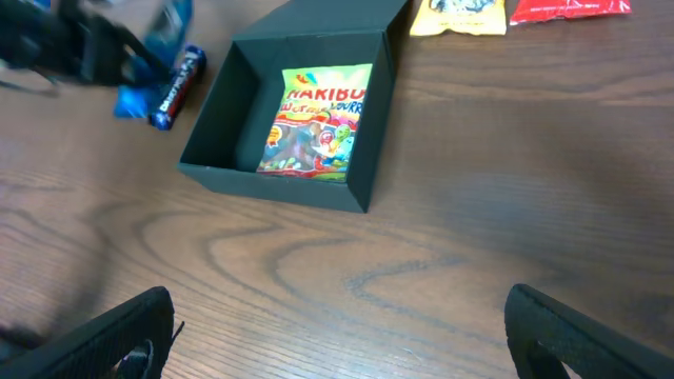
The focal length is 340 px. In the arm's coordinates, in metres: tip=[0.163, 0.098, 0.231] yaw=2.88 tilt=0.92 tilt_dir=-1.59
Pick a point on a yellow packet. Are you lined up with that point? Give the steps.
Yellow packet: pixel (474, 17)
Spot straight below the gripper: (416, 341)
Error right in the image ~ 0.104 m
Error up in the image ~ 0.356 m
Image right, in the arm's axes = (cos(yaw), sin(yaw)) = (cos(2.88), sin(2.88)) = (-0.966, 0.259)
Image up, in the arm's axes = (-sin(yaw), cos(yaw)) = (-0.259, -0.966)
Move = error right * image right + error up * image up = 0.104 * (-0.966, 0.259) + 0.356 * (-0.259, -0.966) = (-0.193, -0.317) m
Target = tip + move = (0.163, 0.098) + (-0.193, -0.317) = (-0.030, -0.219) m
Length of the move = sqrt((-0.193)**2 + (-0.317)**2) = 0.371 m
Lined up (within 0.02 m)? 0.371 >= 0.02, so no
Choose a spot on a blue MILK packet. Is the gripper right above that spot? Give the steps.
Blue MILK packet: pixel (164, 37)
Spot straight below the gripper: (416, 341)
Error right in the image ~ -0.237 m
Error up in the image ~ 0.309 m
Image right, in the arm's axes = (cos(yaw), sin(yaw)) = (cos(2.88), sin(2.88)) = (-0.966, 0.259)
Image up, in the arm's axes = (-sin(yaw), cos(yaw)) = (-0.259, -0.966)
Move = error right * image right + error up * image up = -0.237 * (-0.966, 0.259) + 0.309 * (-0.259, -0.966) = (0.149, -0.360) m
Target = tip + move = (0.163, 0.098) + (0.149, -0.360) = (0.312, -0.262) m
Length of the move = sqrt(0.149**2 + (-0.360)**2) = 0.390 m
Lined up (within 0.02 m)? 0.390 >= 0.02, so no
